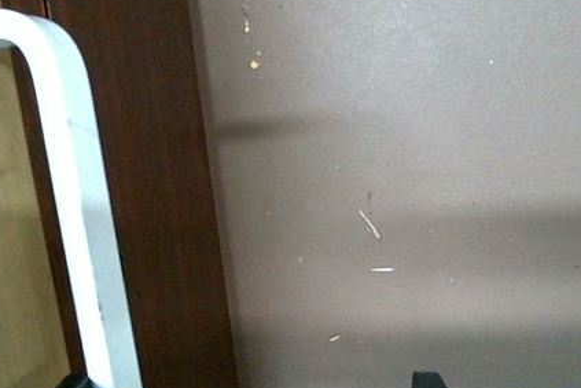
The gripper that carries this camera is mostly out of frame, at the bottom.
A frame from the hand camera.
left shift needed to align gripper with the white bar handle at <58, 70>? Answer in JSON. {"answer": true}
